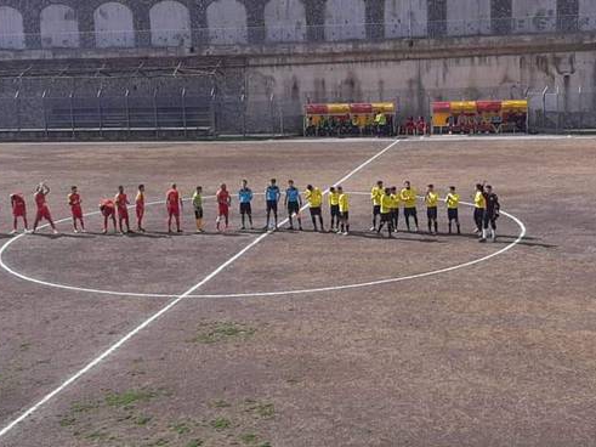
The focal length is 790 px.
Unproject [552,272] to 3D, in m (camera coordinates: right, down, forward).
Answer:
(5.96, 1.15, 18.40)

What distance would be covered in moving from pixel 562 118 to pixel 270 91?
2194cm

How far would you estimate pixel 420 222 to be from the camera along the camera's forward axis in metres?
25.6

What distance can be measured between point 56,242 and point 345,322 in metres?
12.4

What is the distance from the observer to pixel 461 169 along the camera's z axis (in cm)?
3766

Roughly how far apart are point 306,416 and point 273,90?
5200 cm

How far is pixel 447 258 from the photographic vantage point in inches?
804

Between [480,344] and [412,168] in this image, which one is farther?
[412,168]

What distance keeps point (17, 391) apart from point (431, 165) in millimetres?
29399

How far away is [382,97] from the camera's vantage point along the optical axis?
60220 millimetres

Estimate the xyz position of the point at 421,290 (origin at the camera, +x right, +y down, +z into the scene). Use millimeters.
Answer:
(2728, 1485, 17432)

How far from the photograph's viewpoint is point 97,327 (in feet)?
51.8

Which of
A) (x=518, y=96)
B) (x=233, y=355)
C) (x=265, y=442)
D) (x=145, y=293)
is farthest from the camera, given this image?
(x=518, y=96)

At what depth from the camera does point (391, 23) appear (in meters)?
61.8

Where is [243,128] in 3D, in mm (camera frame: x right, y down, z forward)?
(-4162, -7271, 60836)

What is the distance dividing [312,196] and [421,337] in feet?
34.7

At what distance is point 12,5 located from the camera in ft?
220

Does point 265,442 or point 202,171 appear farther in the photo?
point 202,171

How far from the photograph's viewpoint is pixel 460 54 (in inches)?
2307

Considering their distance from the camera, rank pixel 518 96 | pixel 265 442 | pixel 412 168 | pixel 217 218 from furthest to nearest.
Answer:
pixel 518 96, pixel 412 168, pixel 217 218, pixel 265 442

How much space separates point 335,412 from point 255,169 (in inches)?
1169

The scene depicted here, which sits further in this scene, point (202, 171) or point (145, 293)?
point (202, 171)

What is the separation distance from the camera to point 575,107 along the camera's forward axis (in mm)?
56626
